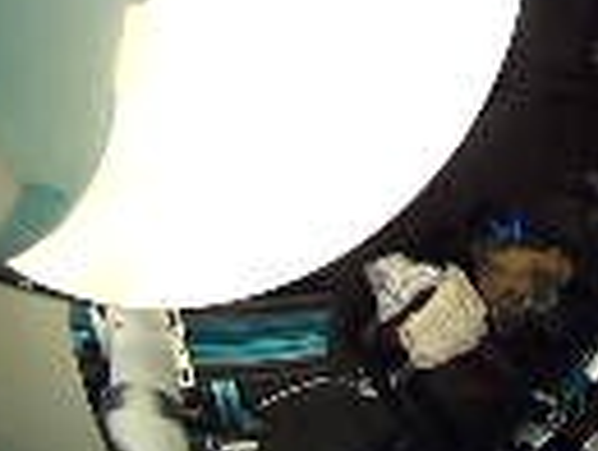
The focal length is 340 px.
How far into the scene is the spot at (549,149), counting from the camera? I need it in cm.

150.6 cm from the camera.

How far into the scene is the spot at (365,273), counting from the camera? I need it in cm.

150.3 cm from the camera.

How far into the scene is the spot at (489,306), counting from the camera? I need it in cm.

126.0 cm from the camera.

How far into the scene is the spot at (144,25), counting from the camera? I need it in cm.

31.7 cm from the camera.

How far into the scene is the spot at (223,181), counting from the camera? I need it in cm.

41.6 cm from the camera.

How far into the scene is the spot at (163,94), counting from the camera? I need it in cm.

35.6 cm from the camera.

